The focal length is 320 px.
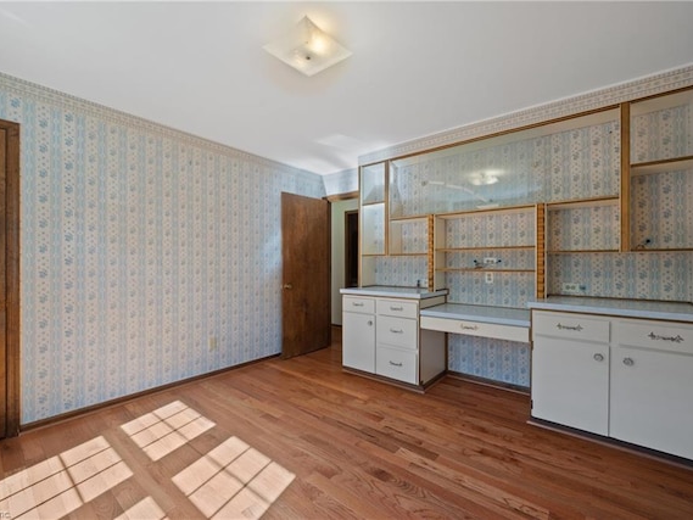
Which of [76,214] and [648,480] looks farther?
[76,214]

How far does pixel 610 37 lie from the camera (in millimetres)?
1778

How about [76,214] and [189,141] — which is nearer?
[76,214]

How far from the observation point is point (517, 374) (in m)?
2.84

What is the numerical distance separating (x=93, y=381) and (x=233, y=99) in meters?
2.47

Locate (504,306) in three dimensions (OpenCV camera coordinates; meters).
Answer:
(1.47, 0.43, 2.92)

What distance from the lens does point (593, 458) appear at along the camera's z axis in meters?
1.88

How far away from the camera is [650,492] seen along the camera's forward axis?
1.60 metres

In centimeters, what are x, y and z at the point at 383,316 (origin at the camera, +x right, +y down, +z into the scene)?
(36, 54, 310)

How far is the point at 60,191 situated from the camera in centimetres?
244

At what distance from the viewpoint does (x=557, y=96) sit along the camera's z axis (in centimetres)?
244

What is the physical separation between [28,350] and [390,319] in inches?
107

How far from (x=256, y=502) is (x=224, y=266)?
93.0 inches

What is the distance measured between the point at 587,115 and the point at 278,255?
131 inches

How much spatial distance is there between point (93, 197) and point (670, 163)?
419cm

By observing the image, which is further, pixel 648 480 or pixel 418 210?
pixel 418 210

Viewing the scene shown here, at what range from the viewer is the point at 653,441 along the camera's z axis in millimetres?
1843

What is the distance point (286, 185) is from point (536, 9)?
3119 millimetres

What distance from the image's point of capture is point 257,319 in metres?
3.83

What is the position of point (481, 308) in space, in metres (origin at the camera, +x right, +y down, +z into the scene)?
(1.23, 0.44, 2.87)

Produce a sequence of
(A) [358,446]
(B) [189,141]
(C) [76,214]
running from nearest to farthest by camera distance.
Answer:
(A) [358,446] → (C) [76,214] → (B) [189,141]

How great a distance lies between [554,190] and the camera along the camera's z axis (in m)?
2.70

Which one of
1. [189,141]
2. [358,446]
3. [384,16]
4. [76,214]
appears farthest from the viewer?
[189,141]
